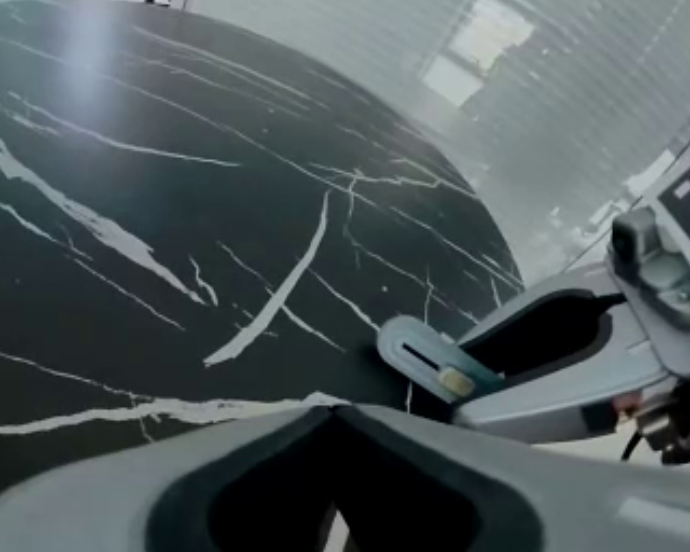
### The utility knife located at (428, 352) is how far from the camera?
17.6 cm

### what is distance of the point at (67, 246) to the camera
13.5 cm

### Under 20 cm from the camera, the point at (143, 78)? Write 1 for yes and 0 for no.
0

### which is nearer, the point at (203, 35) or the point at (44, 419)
The point at (44, 419)

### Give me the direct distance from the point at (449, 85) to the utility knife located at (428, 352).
55.8 cm

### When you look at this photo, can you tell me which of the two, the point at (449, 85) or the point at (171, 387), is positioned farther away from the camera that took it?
The point at (449, 85)

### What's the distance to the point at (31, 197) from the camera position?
13.6 cm

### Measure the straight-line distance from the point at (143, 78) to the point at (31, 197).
19.4 cm

